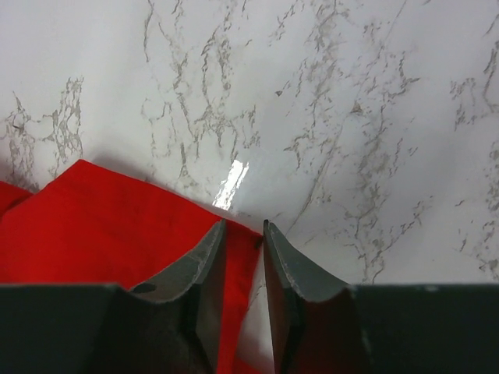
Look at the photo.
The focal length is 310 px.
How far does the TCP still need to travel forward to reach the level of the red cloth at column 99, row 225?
14 millimeters forward.
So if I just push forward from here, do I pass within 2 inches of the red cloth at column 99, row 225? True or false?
False.
